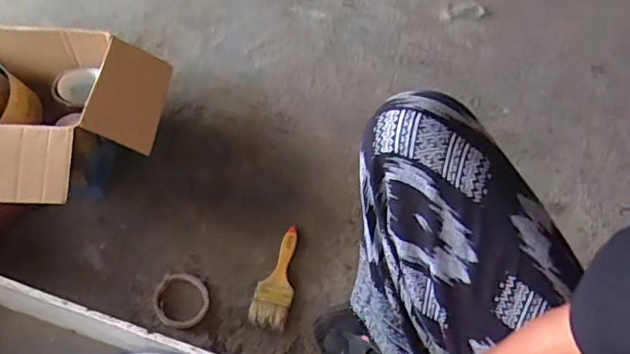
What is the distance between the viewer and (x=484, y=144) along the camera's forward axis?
1.524 ft

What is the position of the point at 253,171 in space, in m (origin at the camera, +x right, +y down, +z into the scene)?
(-0.113, -0.010, 0.969)

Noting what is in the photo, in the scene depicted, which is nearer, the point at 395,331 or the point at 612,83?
the point at 395,331

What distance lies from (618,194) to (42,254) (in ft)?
3.412

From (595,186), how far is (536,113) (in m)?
0.222

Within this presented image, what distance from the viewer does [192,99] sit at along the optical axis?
3.607 ft

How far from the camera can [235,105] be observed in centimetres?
111.5

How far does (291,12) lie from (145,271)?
76.5 centimetres

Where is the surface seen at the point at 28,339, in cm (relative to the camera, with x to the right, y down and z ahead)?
(-39.1, 22.1, 72.3)

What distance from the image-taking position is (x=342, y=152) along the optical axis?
1.038 metres

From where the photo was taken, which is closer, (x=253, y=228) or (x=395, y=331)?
(x=395, y=331)

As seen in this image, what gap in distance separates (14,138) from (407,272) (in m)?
0.615

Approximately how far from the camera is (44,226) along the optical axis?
829mm

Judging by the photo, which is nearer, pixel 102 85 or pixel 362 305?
pixel 362 305

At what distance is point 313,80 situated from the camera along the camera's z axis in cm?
116.3

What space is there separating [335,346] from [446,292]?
33.0 centimetres

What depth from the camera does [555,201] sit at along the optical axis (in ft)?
3.289

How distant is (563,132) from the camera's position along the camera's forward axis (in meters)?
1.171

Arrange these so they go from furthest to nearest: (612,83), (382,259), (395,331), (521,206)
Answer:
1. (612,83)
2. (395,331)
3. (382,259)
4. (521,206)

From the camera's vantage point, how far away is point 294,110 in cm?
111.0

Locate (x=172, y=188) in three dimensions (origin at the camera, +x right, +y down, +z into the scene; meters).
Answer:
(-0.240, 0.019, 0.893)

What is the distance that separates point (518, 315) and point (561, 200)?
629 millimetres

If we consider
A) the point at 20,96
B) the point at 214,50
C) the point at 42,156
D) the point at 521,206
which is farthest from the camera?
the point at 214,50
